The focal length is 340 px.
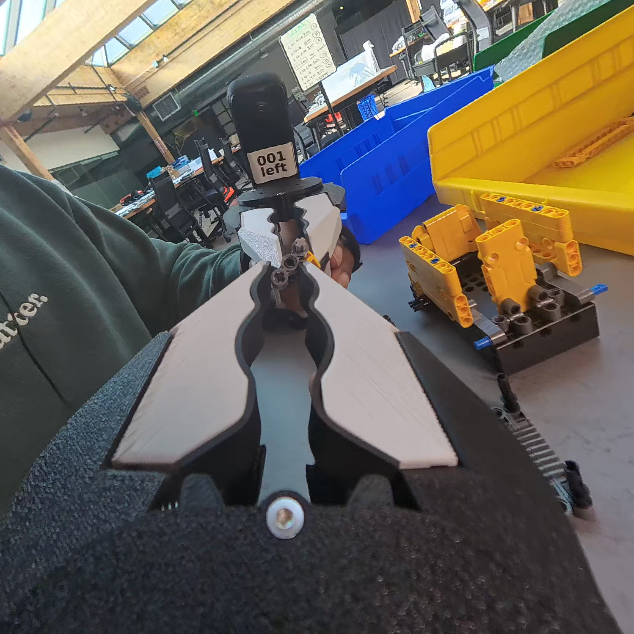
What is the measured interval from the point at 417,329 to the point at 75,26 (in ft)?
19.559

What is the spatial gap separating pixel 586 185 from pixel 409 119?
359 millimetres

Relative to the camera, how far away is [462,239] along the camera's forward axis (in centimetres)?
26.5

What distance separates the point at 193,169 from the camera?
3.940m

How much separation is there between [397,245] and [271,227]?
0.794ft

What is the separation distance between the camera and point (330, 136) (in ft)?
10.260

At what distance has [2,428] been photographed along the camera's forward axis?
195 millimetres

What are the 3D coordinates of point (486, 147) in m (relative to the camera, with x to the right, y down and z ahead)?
(0.176, -0.181, 0.365)

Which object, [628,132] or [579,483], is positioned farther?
[628,132]

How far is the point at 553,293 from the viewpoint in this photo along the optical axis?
20.5 centimetres

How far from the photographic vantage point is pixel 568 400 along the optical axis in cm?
19.1

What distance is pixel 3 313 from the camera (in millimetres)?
224

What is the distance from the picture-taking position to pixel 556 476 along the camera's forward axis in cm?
16.2

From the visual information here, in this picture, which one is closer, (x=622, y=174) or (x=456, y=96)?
(x=622, y=174)

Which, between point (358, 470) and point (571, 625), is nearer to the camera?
point (571, 625)

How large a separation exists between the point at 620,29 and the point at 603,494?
0.452 metres

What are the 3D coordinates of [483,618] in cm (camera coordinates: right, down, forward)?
(2.0, 3.7, 4.7)

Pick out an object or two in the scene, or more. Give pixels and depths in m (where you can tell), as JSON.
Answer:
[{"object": "grey table", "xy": [630, 440], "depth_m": 0.166}, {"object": "yellow beam", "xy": [311, 255]}, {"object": "grey toothed rack", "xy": [542, 458]}]
